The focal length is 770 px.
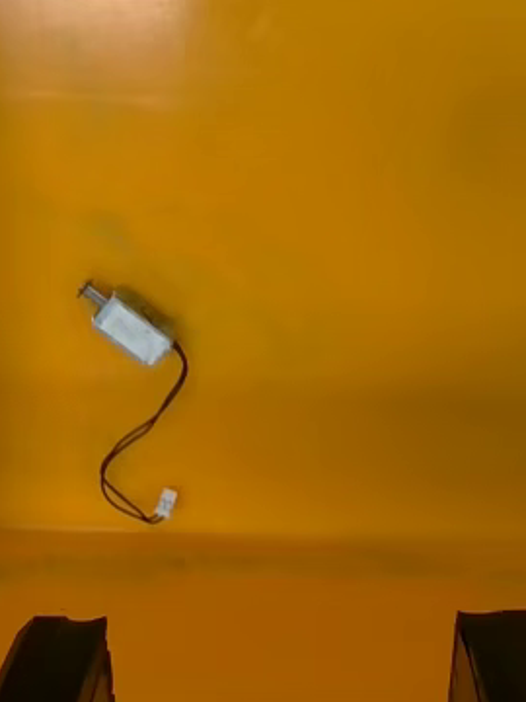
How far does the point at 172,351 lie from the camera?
0.734 feet

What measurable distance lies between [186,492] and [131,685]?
2.29 inches

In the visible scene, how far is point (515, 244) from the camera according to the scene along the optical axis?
20.9cm

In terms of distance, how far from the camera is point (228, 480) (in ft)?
0.794

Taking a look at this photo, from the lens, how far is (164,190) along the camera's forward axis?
0.204 meters

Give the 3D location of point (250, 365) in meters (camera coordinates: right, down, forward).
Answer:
(-0.004, 0.004, 0.225)

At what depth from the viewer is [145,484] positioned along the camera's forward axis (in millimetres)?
243

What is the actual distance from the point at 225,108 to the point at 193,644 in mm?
145

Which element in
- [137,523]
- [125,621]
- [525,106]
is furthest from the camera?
[137,523]

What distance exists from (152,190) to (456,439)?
11.7cm

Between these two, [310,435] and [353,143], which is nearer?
[353,143]

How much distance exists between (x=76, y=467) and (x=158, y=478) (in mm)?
25

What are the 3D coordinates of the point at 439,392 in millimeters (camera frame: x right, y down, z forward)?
(53, 12, 228)

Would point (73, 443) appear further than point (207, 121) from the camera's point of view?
Yes

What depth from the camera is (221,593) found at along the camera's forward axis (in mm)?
235

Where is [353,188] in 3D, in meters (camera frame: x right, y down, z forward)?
(0.024, -0.044, 0.203)

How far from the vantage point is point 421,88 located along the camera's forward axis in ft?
0.630

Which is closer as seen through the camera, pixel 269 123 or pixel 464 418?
pixel 269 123

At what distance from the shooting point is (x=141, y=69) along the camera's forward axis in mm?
191

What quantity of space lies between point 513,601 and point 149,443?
0.393ft

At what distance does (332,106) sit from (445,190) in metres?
0.038

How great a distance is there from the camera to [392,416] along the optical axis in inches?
9.12

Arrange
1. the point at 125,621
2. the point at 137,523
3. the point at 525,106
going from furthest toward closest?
the point at 137,523
the point at 125,621
the point at 525,106
